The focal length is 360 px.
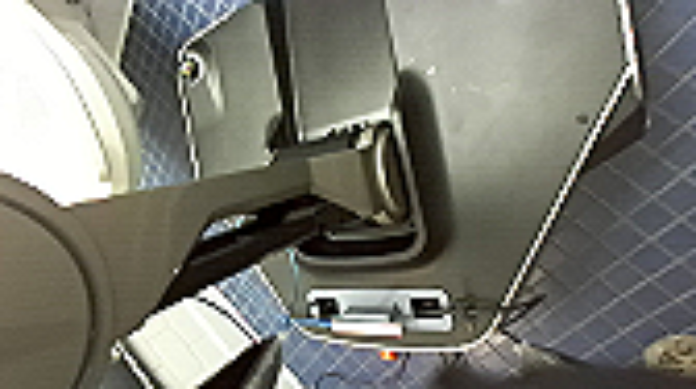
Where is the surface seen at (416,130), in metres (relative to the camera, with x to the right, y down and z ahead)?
(0.098, -0.084, 0.451)

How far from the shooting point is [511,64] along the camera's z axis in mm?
391

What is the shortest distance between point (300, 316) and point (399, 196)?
0.285 meters

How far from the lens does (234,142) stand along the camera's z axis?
0.631m

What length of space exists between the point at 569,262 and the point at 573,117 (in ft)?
1.303

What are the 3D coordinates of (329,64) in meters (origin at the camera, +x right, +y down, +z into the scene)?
(-0.013, -0.201, 0.543)

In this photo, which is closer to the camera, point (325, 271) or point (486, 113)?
point (486, 113)

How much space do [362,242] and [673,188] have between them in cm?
49.9

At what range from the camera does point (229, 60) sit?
1.955 feet

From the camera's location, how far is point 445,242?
0.467 m

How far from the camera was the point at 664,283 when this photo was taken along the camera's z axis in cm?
59.9

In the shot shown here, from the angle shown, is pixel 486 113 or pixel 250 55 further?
pixel 250 55

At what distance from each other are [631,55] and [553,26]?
0.076 m

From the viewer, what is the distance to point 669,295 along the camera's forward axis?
60.2cm

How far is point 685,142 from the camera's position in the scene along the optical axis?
539mm

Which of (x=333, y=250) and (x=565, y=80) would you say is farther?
(x=333, y=250)

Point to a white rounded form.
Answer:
(55, 101)

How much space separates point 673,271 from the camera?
23.21 inches
